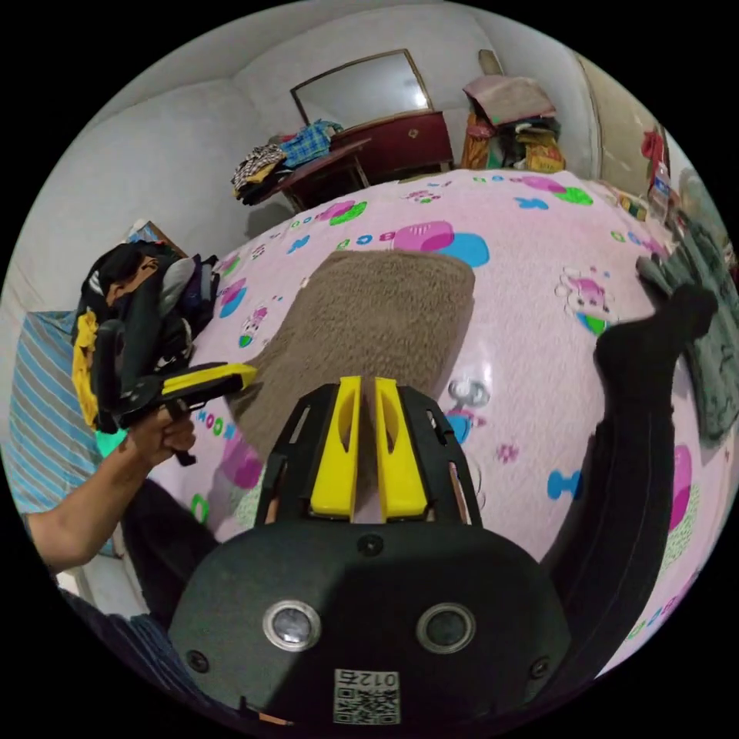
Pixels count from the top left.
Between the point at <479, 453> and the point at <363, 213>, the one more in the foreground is the point at <479, 453>.
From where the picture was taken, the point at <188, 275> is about 23.6in away.
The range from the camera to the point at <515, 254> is 11.5in.
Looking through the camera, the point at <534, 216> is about 12.2in away.
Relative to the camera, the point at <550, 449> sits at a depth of 7.0in.
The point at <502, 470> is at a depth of 7.6in.
